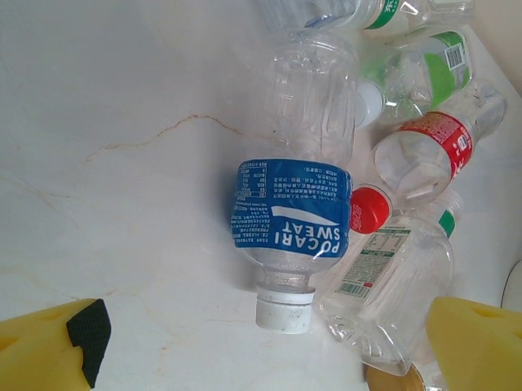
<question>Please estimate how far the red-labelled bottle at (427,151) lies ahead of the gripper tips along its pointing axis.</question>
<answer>~155 mm</answer>
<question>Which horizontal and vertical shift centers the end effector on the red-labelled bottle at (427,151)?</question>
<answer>right 118 mm and up 0 mm</answer>
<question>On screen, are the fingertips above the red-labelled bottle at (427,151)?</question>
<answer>no</answer>
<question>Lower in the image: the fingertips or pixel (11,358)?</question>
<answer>pixel (11,358)</answer>
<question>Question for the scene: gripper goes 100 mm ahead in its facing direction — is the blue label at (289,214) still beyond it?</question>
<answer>no</answer>
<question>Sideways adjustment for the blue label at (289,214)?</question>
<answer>right 12 mm</answer>
